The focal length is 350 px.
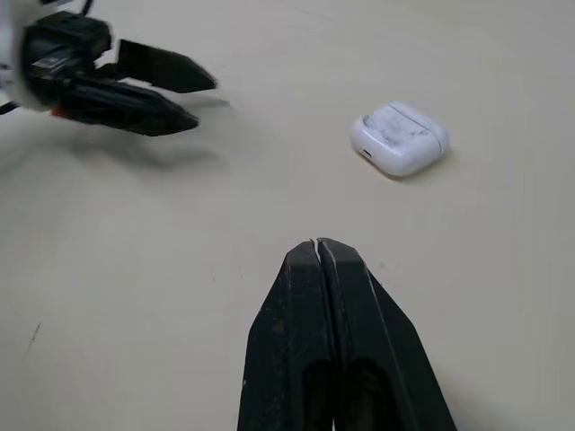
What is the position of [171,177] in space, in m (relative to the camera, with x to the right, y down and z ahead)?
(-0.083, -0.027, 0.245)

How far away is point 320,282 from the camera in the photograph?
2.90 inches

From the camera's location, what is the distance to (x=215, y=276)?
0.618ft

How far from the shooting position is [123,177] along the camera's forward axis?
0.252 metres

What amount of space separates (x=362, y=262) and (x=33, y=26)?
25.2 cm

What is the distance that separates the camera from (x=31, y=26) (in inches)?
8.32

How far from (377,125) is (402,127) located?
1.6 centimetres

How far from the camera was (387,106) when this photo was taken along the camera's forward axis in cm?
23.4

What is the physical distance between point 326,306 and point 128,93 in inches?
8.01

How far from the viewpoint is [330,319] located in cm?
6.7

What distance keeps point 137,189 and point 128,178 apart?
1.6cm

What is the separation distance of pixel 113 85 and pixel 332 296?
0.695 ft

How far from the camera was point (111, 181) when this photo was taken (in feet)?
0.820

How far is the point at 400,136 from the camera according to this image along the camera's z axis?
21.5 cm

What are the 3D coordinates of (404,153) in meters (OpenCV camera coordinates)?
(0.068, -0.037, 0.208)

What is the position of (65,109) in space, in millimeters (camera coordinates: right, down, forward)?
(-144, -68, 222)

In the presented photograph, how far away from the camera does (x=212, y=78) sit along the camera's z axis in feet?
0.917

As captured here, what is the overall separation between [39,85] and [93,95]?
0.036 m

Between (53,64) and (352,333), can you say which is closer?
(352,333)

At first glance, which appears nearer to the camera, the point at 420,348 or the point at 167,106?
the point at 420,348

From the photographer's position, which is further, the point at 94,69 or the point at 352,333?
the point at 94,69
